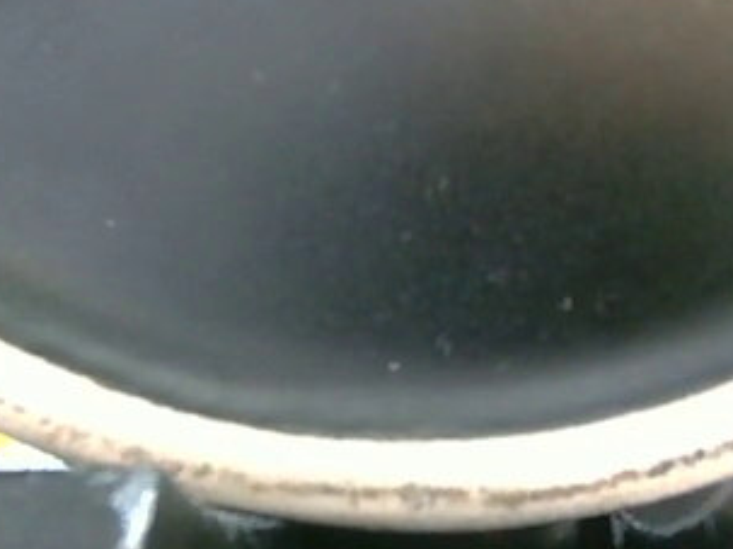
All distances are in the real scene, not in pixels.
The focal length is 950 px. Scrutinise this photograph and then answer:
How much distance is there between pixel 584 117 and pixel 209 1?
28 mm

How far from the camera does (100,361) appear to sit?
0.233 feet

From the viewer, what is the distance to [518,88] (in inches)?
2.57

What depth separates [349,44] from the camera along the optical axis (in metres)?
0.07

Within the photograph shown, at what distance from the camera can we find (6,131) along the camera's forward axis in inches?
2.83

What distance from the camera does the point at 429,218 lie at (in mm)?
67

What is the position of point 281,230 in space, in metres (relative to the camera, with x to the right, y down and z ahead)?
(-0.006, -0.003, 0.069)

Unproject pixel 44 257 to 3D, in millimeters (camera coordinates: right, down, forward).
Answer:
(-23, -1, 72)

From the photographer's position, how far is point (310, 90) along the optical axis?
0.07 m

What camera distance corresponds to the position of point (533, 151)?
6.5cm

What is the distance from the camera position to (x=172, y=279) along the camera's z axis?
0.07 m

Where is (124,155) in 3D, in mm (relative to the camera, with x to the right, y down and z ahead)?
(-18, -9, 71)

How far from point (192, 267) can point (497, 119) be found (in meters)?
0.02

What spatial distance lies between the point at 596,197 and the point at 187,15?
0.03 metres

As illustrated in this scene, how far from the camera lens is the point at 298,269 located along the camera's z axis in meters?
0.07

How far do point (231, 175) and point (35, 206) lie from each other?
0.049 ft
